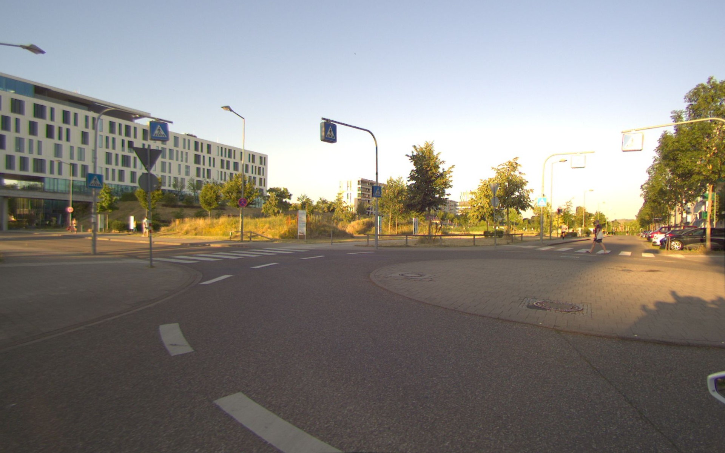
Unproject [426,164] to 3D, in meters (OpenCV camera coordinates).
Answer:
(4.07, -4.19, 24.86)

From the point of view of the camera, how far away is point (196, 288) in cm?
858

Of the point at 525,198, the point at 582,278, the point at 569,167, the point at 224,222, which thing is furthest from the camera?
the point at 224,222

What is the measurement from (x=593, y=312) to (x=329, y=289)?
5073 millimetres

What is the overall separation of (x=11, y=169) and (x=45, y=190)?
12.1m

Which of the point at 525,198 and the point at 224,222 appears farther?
the point at 224,222

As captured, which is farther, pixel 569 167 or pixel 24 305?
pixel 569 167

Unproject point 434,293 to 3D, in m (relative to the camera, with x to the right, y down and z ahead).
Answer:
(1.46, 1.31, 7.81)

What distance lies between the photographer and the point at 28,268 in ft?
34.6

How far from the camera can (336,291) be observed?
8079 mm

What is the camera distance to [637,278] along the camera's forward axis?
400 inches

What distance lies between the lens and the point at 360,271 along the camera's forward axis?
434 inches

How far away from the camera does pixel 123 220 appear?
173ft

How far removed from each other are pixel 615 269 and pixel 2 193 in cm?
8506

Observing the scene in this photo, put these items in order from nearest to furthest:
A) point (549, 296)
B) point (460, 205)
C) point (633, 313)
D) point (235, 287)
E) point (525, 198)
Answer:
point (633, 313) → point (549, 296) → point (235, 287) → point (525, 198) → point (460, 205)

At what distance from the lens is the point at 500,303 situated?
701 cm

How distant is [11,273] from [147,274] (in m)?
3.11

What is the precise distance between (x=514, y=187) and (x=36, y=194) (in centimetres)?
7760

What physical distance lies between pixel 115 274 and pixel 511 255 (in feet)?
49.9

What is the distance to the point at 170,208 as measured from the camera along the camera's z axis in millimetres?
72813

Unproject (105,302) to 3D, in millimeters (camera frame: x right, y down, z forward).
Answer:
(-4953, 1346, 7098)

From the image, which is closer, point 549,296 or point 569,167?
point 549,296

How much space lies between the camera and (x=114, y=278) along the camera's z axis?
9603 mm
